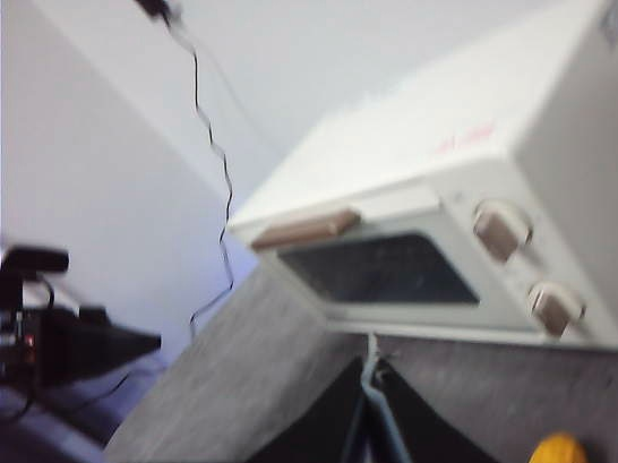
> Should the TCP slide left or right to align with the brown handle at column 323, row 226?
Left
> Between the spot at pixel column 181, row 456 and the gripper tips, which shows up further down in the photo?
The spot at pixel column 181, row 456
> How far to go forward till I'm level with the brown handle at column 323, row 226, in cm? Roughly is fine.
24 centimeters
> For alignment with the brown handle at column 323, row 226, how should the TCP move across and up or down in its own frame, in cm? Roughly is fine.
3 centimeters to the left / 3 centimeters down
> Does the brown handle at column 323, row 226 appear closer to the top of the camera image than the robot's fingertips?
Yes
